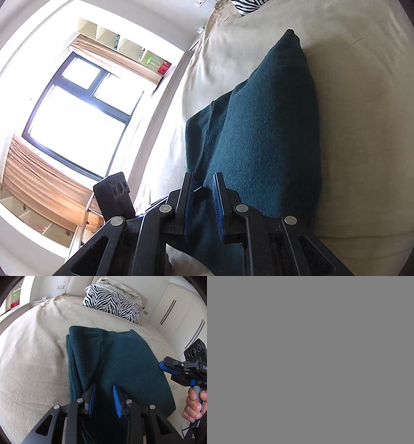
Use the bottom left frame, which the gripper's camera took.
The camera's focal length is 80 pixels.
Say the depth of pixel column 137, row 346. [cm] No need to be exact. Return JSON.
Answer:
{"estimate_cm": 19}
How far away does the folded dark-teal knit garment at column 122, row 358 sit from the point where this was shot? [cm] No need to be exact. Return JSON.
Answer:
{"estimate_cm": 16}
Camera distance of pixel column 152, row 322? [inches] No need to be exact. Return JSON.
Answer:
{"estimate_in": 69}
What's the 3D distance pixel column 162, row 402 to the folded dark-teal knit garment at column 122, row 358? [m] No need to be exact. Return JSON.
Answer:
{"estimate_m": 0.14}
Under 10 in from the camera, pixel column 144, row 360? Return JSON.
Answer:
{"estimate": true}
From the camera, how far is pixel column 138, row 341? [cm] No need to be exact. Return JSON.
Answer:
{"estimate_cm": 20}
